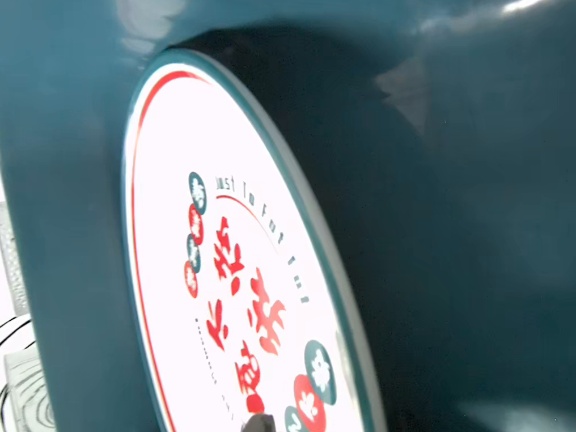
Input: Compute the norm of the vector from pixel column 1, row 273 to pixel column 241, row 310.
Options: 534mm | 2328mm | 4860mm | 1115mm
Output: 534mm
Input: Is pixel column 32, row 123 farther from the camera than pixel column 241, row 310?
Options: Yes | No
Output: Yes
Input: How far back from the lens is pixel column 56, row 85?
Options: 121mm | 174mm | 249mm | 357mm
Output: 174mm
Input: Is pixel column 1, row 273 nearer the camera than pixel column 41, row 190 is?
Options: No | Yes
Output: No
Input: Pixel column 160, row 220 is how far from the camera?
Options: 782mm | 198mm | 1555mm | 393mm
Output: 198mm
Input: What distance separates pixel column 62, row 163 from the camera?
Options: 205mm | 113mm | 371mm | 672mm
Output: 205mm
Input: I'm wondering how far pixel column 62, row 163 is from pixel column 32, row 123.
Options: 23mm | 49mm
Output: 23mm
